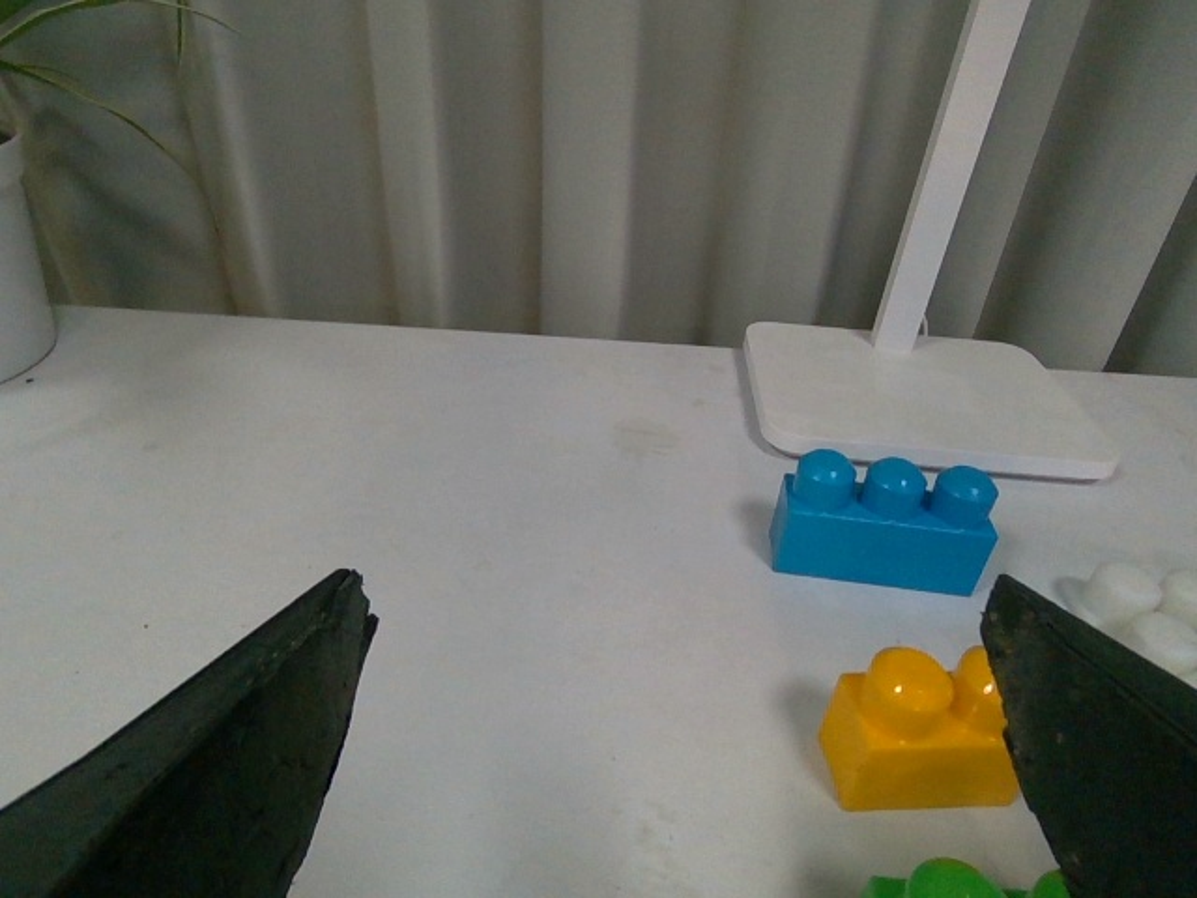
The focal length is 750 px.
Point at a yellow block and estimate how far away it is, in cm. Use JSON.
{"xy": [911, 730], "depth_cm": 24.2}
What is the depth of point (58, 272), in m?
0.63
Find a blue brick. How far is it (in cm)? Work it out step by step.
Pixel: (887, 532)
Edges: (777, 507), (996, 535)
Apparent size = sqrt((996 - 777)^2 + (535 - 507)^2) = 221 px
True size: about 9.8 cm
Distance from the camera = focal length * true size / apparent size = 750 * 9.8 / 221 = 33.3 cm
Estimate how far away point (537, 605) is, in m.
0.34
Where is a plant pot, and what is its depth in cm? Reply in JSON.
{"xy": [30, 350], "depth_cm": 48.7}
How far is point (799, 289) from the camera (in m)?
0.60
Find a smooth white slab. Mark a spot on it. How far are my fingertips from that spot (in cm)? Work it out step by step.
Where the fingertips would meet: pixel (673, 595), depth: about 10.2 cm
Smooth white slab: pixel (945, 403), depth: about 48.5 cm
Forward = object depth - fingertip depth = 48.5 - 10.2 = 38.3 cm
Right of the fingertips: about 21.7 cm
Down from the fingertips: about -5.5 cm
Total distance = sqrt(forward^2 + right^2 + down^2) = sqrt(38.3^2 + 21.7^2 + (-5.5)^2) = 44.4 cm
